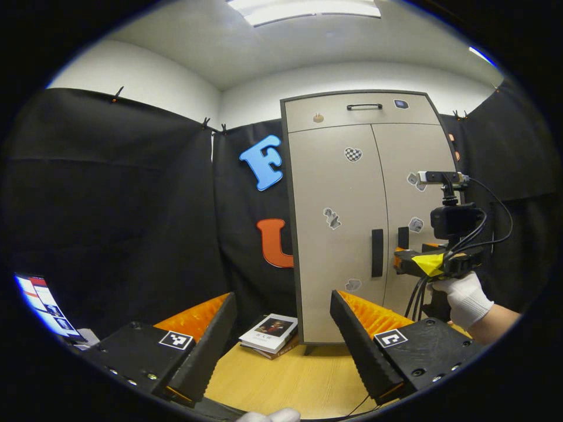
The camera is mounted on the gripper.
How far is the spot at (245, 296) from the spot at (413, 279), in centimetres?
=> 92 cm
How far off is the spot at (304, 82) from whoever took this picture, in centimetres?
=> 114 cm
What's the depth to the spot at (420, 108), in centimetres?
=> 38 cm
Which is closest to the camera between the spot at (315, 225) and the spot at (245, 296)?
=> the spot at (315, 225)
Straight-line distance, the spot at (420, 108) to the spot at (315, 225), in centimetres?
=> 57 cm
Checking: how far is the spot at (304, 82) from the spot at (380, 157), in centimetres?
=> 122 cm
